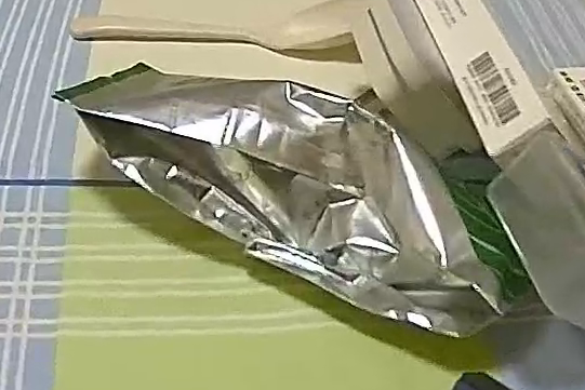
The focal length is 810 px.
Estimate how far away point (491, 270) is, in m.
0.24
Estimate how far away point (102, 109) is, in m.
0.28
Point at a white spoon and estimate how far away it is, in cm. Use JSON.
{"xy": [318, 26], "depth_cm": 38.0}
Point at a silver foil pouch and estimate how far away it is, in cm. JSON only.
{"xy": [294, 173], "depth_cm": 27.7}
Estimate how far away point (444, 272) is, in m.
0.24
